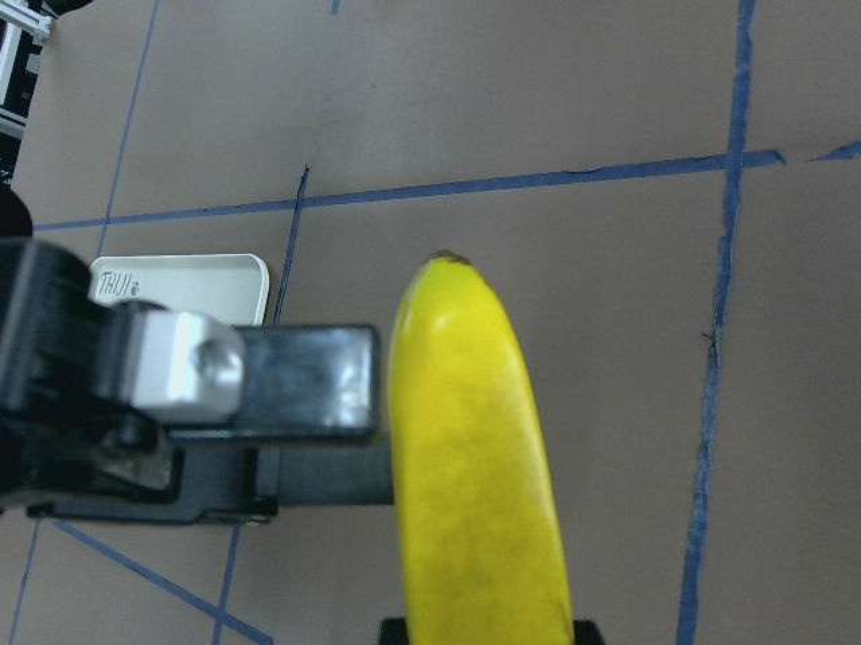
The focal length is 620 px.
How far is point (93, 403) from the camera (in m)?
0.143
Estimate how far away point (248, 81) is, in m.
0.721
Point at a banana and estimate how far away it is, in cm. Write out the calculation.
Position in the image: (486, 578)
Endpoints: (393, 459), (542, 444)
Size in pixels = √((542 − 393)² + (459 − 444)²) = 150 px
Actual size ≈ 3.3 cm
Distance = focal length × actual size / size in pixels = 620 × 3.3 / 150 = 13.6 cm
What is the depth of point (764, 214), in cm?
36.5
